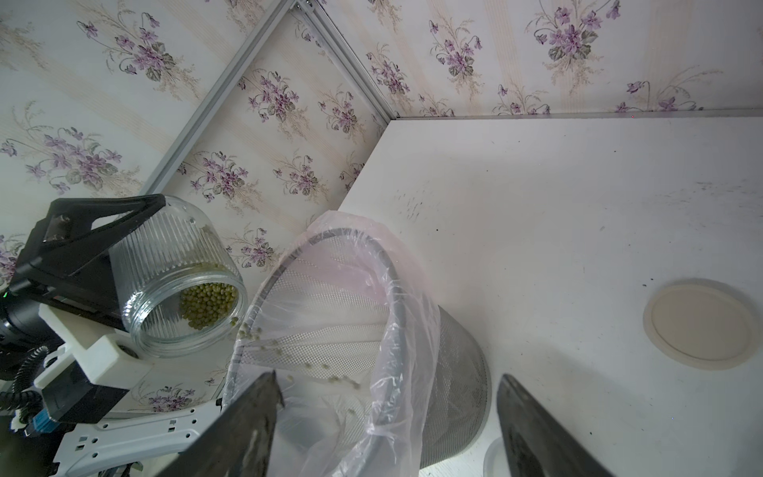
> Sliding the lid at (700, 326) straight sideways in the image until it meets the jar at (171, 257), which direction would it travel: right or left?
Left
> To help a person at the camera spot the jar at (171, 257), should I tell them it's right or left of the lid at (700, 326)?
Left
